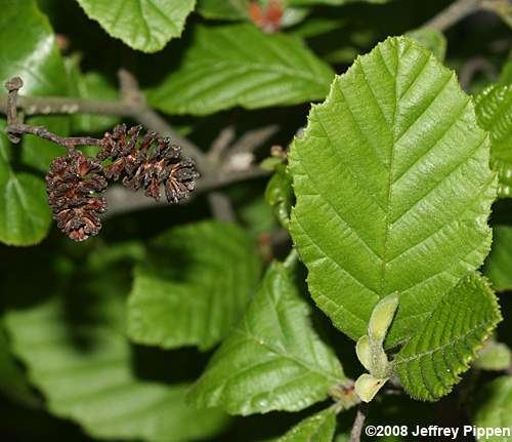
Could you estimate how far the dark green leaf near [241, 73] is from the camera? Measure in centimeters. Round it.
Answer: 31 centimeters
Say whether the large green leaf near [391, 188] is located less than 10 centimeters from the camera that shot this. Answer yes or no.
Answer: no
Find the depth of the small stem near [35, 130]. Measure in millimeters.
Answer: 238 millimeters
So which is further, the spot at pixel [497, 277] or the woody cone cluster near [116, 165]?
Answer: the spot at pixel [497, 277]
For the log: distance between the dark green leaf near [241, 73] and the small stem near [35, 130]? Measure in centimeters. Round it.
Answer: 8 centimeters
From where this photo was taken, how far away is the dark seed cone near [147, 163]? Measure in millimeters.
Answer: 222 millimeters
